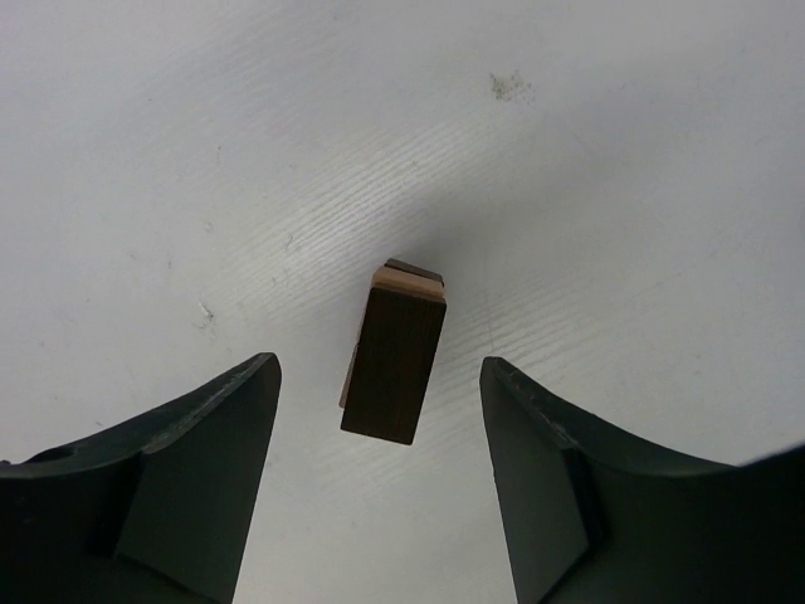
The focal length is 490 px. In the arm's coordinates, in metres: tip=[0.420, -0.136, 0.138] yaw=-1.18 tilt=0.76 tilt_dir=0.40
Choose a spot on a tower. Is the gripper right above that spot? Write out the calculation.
Tower: at (399, 346)
Going straight down, the gripper lands at: (384, 342)
Offset right in the picture ≈ 0.006 m
Offset up in the picture ≈ -0.002 m
Picture right, in the arm's axes = (cos(yaw), sin(yaw)) = (cos(-1.18), sin(-1.18)) = (0.381, -0.925)
Picture up, in the arm's axes = (-sin(yaw), cos(yaw)) = (0.925, 0.381)
Move = offset right × picture right + offset up × picture up = 0.006 × (0.381, -0.925) + (-0.002) × (0.925, 0.381) = (0.000, -0.006) m
New position = tip + move = (0.420, -0.136) + (0.000, -0.006) = (0.420, -0.142) m
Distance to move = √(0.000² + (-0.006)²) = 0.006 m
Lined up (within 0.02 m)? 0.006 < 0.02, so yes
